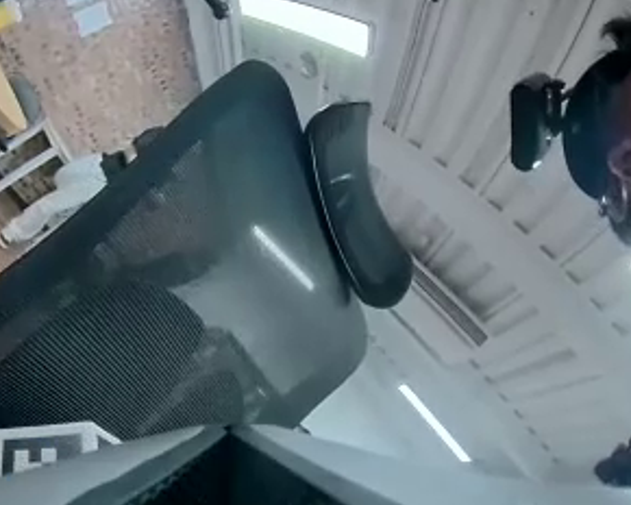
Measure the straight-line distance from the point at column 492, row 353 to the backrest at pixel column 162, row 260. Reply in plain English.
approx 10.5 ft
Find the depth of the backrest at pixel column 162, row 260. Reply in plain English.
It's 0.9 ft away.
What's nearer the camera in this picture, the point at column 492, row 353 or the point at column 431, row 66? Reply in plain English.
It looks like the point at column 431, row 66 is nearer.
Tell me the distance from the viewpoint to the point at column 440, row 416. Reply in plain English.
Approximately 11.0 ft.
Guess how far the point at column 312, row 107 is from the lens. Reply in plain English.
About 8.6 ft from the camera.
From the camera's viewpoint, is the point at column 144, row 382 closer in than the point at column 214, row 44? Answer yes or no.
Yes
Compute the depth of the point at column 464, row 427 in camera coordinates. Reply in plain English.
Estimated at 10.6 ft.
